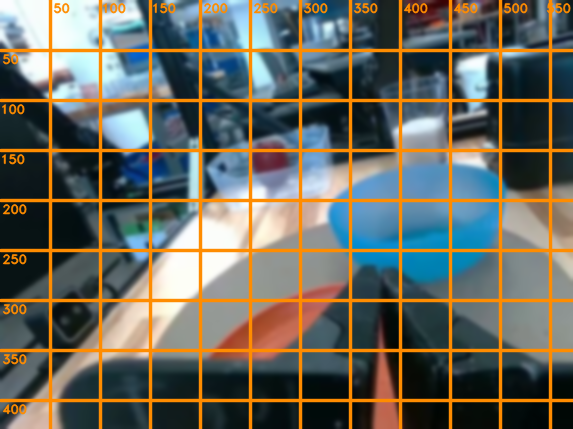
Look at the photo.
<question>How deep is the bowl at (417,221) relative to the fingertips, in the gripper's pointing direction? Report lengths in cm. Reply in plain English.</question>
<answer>Only counting the approach direction, the bowl at (417,221) is forward of the fingertip plane by 33.1 cm.</answer>
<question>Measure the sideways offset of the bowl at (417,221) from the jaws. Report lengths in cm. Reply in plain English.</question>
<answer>The side-to-side move that centers the gripper on the bowl at (417,221) is 7.3 cm right.</answer>
